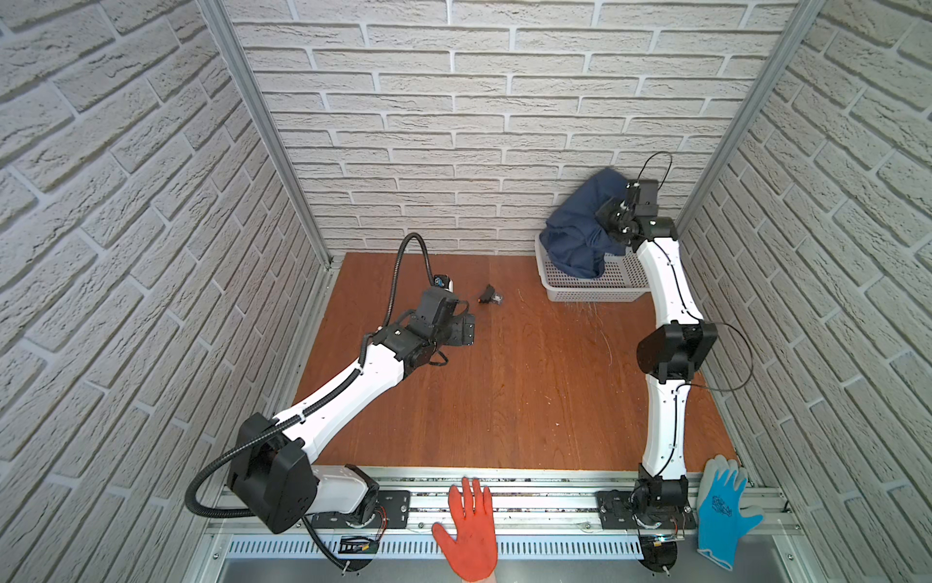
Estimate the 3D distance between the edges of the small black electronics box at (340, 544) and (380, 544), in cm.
9.3
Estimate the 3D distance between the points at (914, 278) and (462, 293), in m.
0.95
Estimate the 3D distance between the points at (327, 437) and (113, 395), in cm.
36.4
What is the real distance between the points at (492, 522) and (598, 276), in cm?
67.2
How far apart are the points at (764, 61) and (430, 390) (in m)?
1.12
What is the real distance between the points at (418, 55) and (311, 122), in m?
0.33
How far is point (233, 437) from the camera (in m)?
0.80
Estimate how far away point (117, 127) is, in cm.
52.9
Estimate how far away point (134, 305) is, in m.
0.56
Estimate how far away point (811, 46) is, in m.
0.73
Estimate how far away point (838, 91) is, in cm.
66.8
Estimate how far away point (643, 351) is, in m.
0.67
